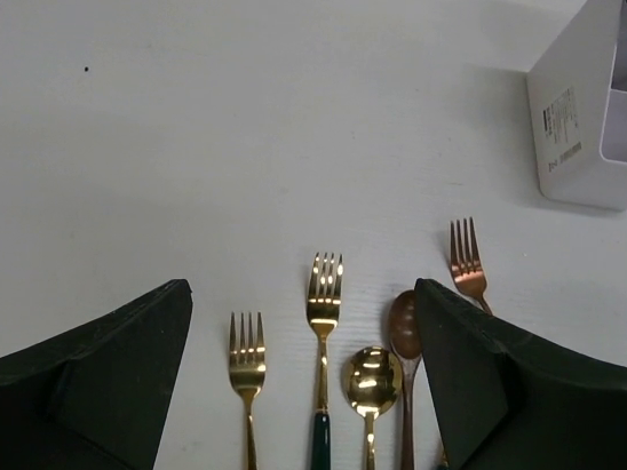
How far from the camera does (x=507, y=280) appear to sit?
0.358 m

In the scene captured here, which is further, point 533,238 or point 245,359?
point 533,238

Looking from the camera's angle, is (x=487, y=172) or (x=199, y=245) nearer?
(x=199, y=245)

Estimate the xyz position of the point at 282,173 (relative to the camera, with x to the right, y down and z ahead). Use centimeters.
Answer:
(-2.5, -4.9, 35.9)

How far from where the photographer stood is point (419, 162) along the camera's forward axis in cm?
38.4

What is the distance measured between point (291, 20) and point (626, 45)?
0.915 feet

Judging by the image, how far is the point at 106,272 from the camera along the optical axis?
0.310 metres

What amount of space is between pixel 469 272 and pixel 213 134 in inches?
9.13

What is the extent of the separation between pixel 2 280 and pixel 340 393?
0.784 ft

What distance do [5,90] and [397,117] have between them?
0.318m

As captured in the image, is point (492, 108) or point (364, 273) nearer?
point (364, 273)

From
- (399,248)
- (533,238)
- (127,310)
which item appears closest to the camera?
(127,310)

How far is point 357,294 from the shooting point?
333 millimetres

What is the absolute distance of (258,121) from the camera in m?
0.373

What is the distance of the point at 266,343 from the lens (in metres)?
0.310

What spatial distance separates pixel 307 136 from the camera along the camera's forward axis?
14.79 inches

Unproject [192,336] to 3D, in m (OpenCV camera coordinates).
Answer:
(-0.082, 0.069, 0.304)

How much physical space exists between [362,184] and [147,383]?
0.280 metres

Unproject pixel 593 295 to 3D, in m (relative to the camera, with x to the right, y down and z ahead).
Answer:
(0.232, 0.050, 0.367)

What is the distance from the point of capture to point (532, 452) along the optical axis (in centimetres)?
6.8

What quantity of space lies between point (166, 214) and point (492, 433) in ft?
0.956

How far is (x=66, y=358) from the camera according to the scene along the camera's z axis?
0.082 m

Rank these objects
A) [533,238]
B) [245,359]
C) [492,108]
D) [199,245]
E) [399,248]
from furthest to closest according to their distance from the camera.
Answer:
[492,108], [533,238], [399,248], [199,245], [245,359]
